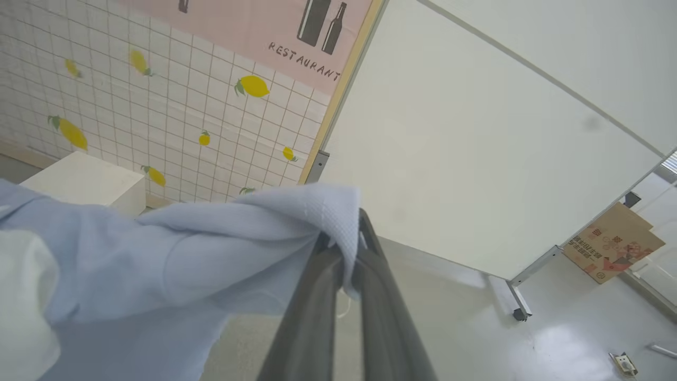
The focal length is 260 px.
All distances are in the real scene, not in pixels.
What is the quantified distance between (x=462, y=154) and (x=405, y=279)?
0.611 m

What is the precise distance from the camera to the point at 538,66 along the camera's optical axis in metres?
0.765

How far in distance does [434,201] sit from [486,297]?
26.29 inches

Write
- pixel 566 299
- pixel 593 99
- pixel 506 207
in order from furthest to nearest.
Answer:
pixel 566 299 → pixel 506 207 → pixel 593 99

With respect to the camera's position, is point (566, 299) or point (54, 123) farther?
point (566, 299)

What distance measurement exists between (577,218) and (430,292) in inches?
27.83

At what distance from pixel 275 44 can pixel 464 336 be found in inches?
49.68

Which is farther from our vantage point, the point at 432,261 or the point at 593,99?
the point at 432,261

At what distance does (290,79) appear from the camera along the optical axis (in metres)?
0.641

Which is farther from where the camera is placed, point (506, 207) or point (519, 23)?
point (506, 207)

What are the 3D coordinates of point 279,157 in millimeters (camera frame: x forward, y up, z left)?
(767, 92, 177)

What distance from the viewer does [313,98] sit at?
665mm

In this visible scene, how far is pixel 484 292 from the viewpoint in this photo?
1344mm

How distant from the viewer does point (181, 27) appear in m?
0.584

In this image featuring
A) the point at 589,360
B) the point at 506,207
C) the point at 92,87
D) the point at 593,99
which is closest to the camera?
the point at 92,87

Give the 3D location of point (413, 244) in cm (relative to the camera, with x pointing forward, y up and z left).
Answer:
(121.7, -25.8, -34.2)

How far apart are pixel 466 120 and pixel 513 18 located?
0.300 meters

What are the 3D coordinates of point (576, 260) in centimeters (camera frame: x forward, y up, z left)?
(200.5, -55.8, -186.2)

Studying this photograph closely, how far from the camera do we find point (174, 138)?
74.6cm

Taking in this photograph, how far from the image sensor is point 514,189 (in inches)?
40.29

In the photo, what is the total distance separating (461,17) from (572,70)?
38.9cm

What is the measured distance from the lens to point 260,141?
739 mm

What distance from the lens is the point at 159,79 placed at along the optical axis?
651mm
